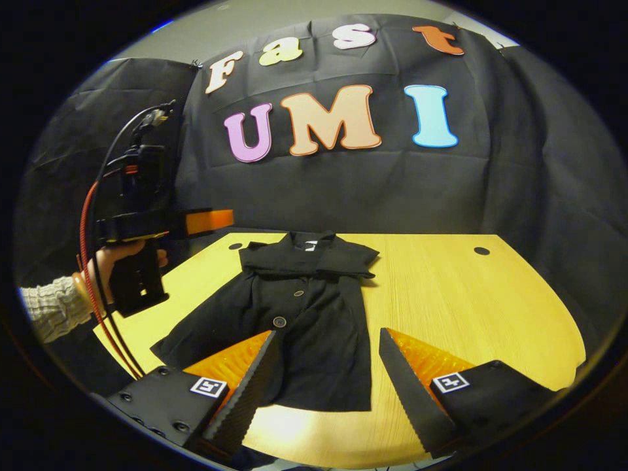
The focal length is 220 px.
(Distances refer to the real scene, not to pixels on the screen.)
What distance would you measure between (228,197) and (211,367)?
1.00 meters

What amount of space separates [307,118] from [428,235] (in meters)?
0.65

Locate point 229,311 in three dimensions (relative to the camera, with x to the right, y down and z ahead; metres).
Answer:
(-0.149, 0.144, 0.332)

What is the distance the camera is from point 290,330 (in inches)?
11.26

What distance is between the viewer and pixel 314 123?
0.71 metres

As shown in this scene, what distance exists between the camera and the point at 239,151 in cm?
86.8

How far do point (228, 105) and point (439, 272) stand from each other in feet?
3.73

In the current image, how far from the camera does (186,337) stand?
0.893 ft

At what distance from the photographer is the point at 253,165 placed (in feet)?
2.85

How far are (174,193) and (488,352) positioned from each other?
1.48m

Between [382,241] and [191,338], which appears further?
[382,241]

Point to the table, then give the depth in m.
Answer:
(464, 294), 0.333 m

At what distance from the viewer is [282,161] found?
818mm

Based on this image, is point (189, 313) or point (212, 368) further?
point (189, 313)

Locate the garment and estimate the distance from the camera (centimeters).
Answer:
(294, 314), 31.7 centimeters

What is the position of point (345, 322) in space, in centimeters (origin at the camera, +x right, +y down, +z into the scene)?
(4.9, 15.5, 31.3)

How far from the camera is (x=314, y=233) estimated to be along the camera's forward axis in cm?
68.2

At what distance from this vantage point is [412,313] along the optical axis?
316 mm

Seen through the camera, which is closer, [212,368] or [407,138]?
[212,368]
